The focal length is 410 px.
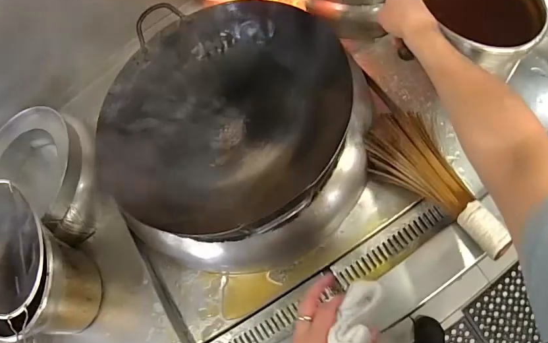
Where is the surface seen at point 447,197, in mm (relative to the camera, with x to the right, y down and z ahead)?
(272, 39, 594)

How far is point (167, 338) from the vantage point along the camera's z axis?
67.0cm

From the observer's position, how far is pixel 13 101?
0.850 meters

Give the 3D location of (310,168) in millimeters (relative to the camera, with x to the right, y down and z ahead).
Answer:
(52, -4, 579)

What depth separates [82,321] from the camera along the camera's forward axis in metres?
0.677

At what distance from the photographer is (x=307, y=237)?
734mm

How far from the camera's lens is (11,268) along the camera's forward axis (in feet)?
1.949

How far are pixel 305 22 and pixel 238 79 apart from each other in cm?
16.5

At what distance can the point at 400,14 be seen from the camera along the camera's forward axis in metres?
0.468

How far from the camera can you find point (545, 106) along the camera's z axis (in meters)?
0.660

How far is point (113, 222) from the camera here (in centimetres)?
81.3

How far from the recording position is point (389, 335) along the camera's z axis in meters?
1.312

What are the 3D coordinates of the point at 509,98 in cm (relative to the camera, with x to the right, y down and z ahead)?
(22.8, -7.2, 33.9)
